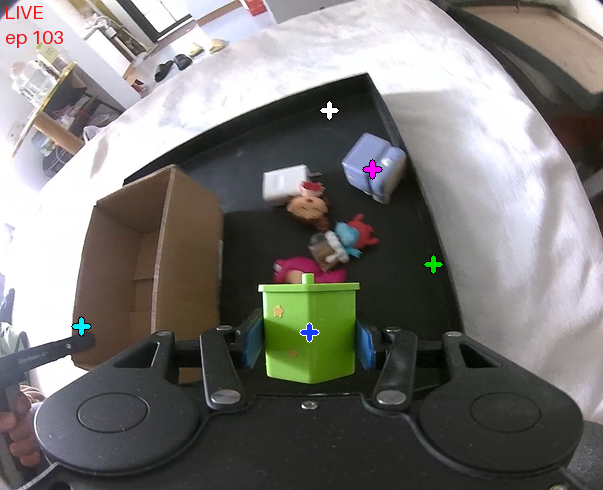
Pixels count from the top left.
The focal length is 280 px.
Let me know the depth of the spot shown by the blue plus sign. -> About 11.2 cm.
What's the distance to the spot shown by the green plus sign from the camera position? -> About 23.6 cm.
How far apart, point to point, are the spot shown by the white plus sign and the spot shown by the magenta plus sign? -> About 14.7 cm.
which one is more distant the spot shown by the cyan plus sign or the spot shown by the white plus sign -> The spot shown by the white plus sign.
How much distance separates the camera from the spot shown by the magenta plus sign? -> About 24.2 cm.
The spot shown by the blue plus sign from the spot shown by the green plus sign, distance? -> About 16.8 cm.
